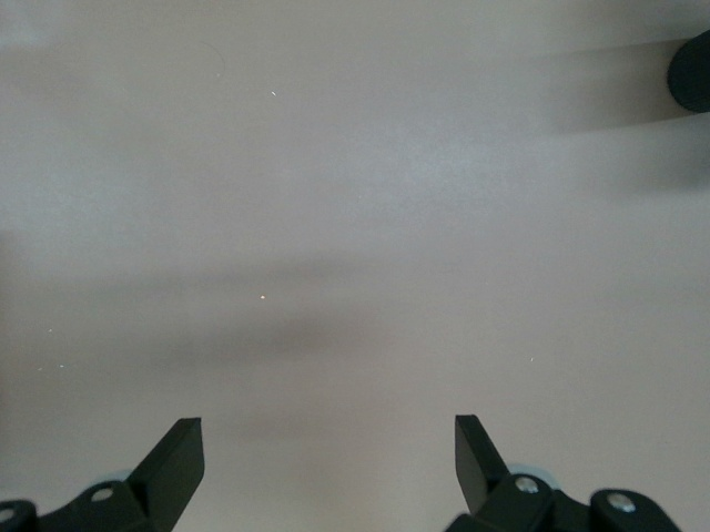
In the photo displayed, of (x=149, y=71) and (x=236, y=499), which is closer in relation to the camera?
(x=149, y=71)

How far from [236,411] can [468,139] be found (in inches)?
19.79

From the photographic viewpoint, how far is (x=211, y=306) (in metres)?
0.605

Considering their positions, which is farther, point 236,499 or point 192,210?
point 236,499

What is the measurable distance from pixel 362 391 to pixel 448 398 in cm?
12.4

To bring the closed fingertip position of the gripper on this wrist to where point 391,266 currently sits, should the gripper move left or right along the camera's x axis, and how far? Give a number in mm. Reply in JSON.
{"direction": "right", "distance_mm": 56}

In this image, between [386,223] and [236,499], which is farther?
[236,499]

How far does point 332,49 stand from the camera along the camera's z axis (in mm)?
558

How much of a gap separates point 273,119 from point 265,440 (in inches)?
17.97

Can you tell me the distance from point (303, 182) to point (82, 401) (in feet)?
1.503

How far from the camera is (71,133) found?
0.578m

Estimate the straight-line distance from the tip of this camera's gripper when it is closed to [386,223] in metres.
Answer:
0.441

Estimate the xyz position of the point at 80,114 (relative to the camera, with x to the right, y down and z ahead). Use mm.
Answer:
(-375, -207, 575)

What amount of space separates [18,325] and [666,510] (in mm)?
984

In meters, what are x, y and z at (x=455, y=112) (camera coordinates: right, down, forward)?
(0.129, -0.205, 0.565)

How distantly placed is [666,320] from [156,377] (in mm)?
727

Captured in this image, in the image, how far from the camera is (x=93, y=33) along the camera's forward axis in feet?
1.842

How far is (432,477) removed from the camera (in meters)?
0.631

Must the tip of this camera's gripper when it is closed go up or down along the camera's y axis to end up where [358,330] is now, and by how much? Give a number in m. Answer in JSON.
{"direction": "down", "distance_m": 0.029}

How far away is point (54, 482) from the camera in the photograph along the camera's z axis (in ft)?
2.108

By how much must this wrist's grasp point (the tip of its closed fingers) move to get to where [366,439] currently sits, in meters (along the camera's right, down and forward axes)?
(0.024, 0.191, 0.461)

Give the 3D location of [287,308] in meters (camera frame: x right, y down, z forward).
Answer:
(-0.098, 0.057, 0.603)

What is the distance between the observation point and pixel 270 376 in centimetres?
61.5

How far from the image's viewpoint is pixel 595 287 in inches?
23.22

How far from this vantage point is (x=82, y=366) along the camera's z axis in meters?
0.619
